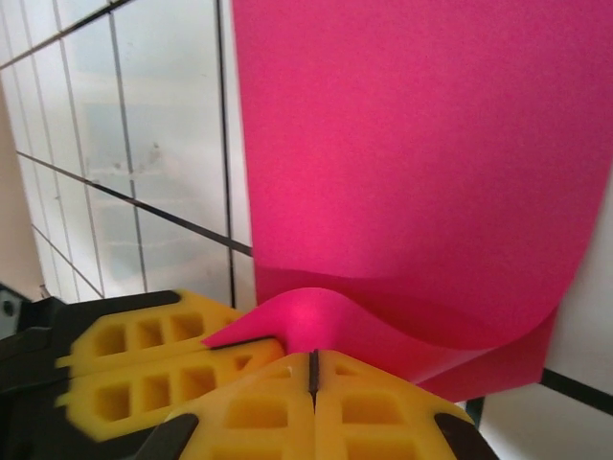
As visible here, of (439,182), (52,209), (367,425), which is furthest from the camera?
(52,209)

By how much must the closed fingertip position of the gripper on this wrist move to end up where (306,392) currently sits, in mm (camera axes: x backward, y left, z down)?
(23, 2, -5)

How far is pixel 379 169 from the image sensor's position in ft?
0.301

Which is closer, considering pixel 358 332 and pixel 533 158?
pixel 533 158

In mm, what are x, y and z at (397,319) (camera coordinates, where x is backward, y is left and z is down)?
(-96, -23, 22)

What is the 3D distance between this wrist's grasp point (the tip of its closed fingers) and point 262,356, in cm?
3.2

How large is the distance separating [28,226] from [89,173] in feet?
1.241

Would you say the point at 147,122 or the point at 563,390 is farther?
the point at 147,122

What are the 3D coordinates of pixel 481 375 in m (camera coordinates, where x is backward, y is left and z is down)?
(-0.082, -0.038, 0.031)

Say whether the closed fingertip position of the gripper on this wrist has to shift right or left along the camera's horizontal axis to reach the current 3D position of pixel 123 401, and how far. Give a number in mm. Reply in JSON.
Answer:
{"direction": "left", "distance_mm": 56}

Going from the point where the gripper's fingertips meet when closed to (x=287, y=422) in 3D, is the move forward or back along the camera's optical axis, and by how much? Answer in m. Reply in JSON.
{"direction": "back", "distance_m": 0.031}

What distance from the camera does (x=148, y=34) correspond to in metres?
0.165

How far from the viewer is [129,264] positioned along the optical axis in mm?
250

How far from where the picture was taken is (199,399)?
0.226 ft

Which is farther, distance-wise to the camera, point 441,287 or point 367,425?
point 441,287

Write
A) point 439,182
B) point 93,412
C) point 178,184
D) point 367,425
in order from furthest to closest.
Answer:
point 178,184 → point 93,412 → point 439,182 → point 367,425

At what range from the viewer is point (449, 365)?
86 millimetres

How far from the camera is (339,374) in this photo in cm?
8.0

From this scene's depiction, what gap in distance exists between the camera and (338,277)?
4.26 inches

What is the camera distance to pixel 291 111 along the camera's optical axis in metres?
0.110

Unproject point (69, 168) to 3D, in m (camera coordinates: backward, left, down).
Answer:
(-0.312, 0.197, -0.055)

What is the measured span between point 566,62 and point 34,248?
0.682 m

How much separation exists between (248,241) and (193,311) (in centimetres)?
3.2

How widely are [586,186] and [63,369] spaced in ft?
0.443

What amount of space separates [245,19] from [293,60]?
2.5 centimetres

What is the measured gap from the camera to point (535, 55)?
2.53 inches

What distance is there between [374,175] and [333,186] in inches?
0.55
